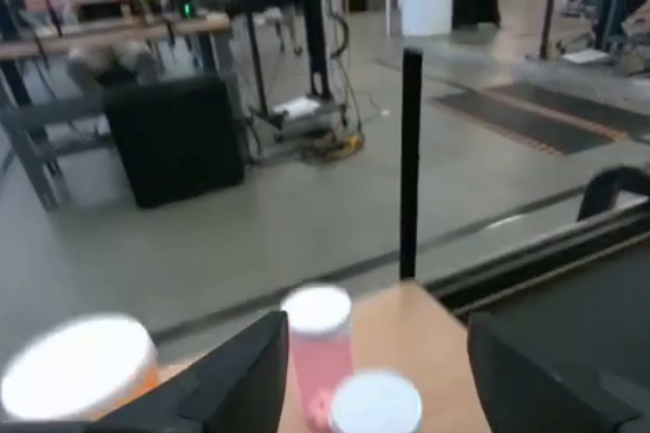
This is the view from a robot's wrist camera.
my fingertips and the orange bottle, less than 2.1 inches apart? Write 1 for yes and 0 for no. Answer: 0
